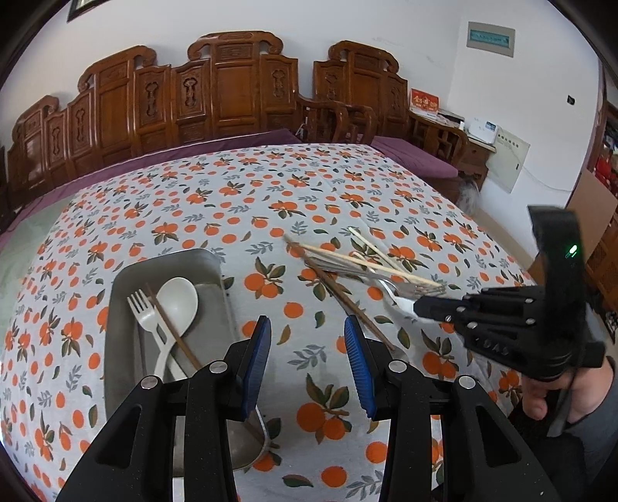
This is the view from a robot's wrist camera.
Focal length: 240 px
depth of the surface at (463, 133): 963 millimeters
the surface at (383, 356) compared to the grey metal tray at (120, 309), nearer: the surface at (383, 356)
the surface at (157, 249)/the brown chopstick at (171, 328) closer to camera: the brown chopstick at (171, 328)
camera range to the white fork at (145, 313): 211 millimeters
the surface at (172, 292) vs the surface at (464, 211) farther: the surface at (464, 211)
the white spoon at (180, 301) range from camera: 220 millimeters
